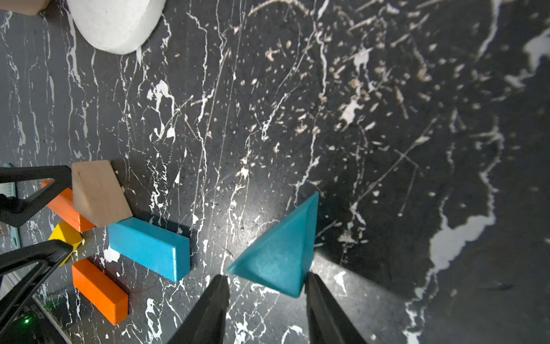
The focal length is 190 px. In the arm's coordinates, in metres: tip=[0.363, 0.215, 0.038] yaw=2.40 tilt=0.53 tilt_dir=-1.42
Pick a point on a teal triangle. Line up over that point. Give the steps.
Teal triangle: at (279, 253)
Where the gripper would land: (287, 255)
Gap right in the picture ≈ 0.008 m (measured parallel to the ground, though from here the point appears left of the landing spot)
Gap up in the picture ≈ 0.019 m
Picture right, in the arm's axes = (cos(yaw), sin(yaw)) = (cos(2.40), sin(2.40)) = (-0.737, 0.675)
Picture up, in the arm's axes = (-sin(yaw), cos(yaw)) = (-0.675, -0.737)
Move = gap right · picture right + gap up · picture up = 0.008 · (-0.737, 0.675) + 0.019 · (-0.675, -0.737) = (-0.019, -0.009) m
Target = tip + move = (0.363, 0.215) + (-0.019, -0.009) = (0.344, 0.206) m
Distance to move = √((-0.019)² + (-0.009)²) = 0.021 m
Lined up already (within 0.02 m)? 0.021 ≥ 0.02, so no
